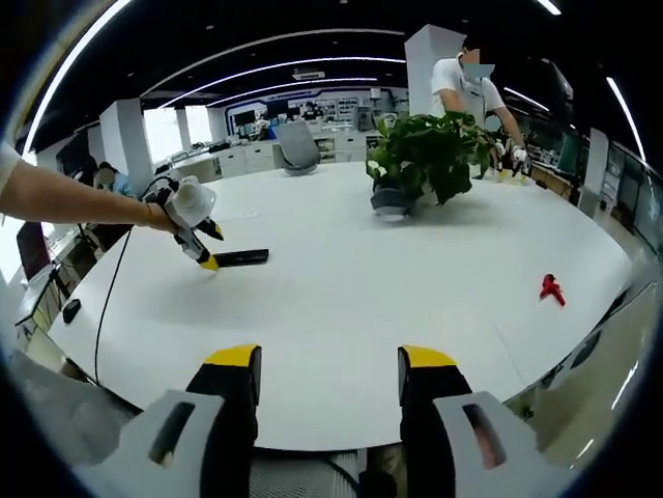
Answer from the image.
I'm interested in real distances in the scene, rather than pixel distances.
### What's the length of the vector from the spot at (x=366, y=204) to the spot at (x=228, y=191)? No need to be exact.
636 mm

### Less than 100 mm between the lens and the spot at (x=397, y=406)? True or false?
False

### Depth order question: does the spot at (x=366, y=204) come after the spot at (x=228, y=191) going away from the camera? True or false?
False

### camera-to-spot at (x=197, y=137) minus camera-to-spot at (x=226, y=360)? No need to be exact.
4452 mm

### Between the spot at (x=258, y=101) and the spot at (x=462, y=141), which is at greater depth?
The spot at (x=258, y=101)

